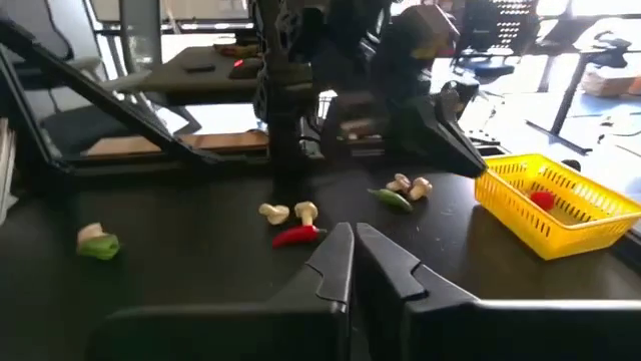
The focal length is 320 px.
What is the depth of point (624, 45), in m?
2.600
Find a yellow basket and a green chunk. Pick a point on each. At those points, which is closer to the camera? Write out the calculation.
Yellow basket: at (546, 229), depth ~ 33.7 cm
Green chunk: at (388, 197), depth ~ 44.8 cm
Comparison: 33.7 < 44.8
Answer: yellow basket
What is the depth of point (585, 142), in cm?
282.8
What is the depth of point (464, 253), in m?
0.364
